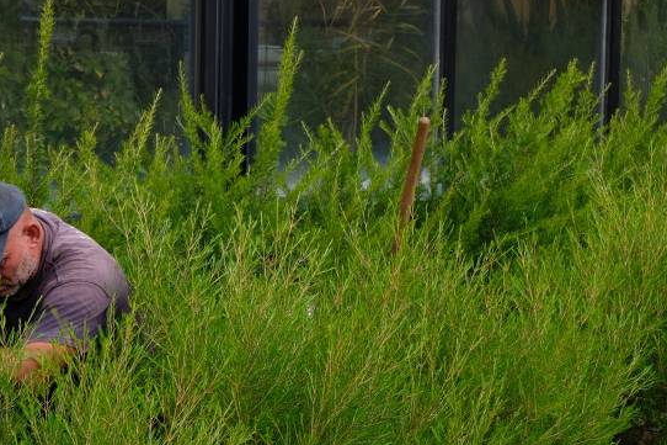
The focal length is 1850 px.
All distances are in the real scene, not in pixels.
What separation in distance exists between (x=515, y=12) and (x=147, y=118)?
5474 millimetres

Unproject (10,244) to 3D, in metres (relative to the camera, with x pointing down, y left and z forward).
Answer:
(0.06, 0.96, 5.43)

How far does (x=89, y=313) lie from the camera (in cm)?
540

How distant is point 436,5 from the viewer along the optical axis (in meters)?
11.6

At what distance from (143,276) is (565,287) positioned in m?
1.97

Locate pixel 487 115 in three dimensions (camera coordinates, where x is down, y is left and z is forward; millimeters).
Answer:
(-700, -1010, 12199)

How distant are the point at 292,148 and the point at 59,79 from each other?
1.89 m

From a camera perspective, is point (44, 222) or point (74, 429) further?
point (44, 222)

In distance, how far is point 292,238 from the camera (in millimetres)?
6909

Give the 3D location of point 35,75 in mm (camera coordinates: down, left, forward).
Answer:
(-533, 1084, 6686)

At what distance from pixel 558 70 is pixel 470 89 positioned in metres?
1.02

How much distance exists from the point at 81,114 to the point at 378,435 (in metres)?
4.27

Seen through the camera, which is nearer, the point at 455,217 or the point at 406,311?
the point at 406,311

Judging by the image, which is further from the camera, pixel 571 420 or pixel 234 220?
pixel 234 220

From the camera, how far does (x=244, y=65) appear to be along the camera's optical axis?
9.83 metres

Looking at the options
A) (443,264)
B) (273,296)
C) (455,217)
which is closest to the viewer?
(273,296)

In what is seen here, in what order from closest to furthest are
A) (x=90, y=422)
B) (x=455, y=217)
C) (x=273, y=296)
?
1. (x=90, y=422)
2. (x=273, y=296)
3. (x=455, y=217)

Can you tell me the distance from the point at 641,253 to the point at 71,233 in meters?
2.73

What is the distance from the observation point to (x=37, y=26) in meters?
8.83

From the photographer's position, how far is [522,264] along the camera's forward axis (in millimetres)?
7144

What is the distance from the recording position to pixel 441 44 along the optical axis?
1154 cm

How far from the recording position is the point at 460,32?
11.8 m

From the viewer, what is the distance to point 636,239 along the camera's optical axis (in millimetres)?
7528
